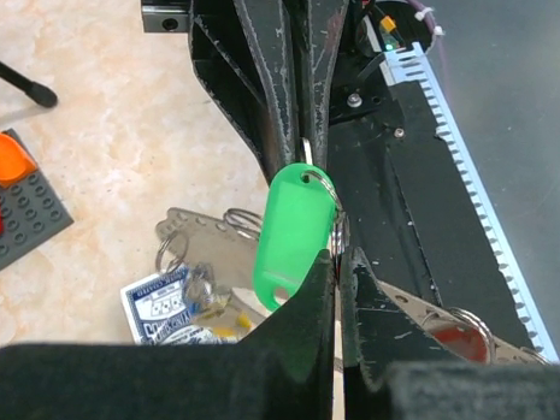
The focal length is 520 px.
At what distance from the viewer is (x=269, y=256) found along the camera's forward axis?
16.4 centimetres

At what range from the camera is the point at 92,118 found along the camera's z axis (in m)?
0.52

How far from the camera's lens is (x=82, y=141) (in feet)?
1.67

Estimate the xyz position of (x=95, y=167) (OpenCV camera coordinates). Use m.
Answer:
(-0.164, -0.039, 0.491)

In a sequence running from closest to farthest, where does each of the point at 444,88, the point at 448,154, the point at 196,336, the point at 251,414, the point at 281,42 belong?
the point at 251,414 < the point at 281,42 < the point at 196,336 < the point at 448,154 < the point at 444,88

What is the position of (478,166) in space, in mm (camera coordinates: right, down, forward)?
(170, -37, 426)

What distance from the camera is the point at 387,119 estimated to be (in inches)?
18.02

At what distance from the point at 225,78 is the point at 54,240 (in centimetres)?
31.9

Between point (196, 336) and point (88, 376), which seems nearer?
point (88, 376)

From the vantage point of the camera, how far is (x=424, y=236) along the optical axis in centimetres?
40.2

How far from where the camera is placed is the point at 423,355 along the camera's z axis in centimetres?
7.6

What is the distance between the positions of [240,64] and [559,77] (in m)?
0.40

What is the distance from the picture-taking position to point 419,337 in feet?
0.28

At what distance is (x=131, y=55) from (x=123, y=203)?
179mm

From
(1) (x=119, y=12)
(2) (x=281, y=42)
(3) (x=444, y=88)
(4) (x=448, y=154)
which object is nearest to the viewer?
(2) (x=281, y=42)

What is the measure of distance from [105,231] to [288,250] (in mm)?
331

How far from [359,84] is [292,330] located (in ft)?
1.37

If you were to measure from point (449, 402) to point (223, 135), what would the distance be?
467 mm

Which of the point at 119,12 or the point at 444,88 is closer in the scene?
the point at 444,88

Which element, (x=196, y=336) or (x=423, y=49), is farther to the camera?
(x=423, y=49)

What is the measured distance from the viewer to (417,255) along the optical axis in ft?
1.31

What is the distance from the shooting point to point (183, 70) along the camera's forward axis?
0.54 m

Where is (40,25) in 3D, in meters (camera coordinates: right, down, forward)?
(-0.262, -0.203, 0.597)
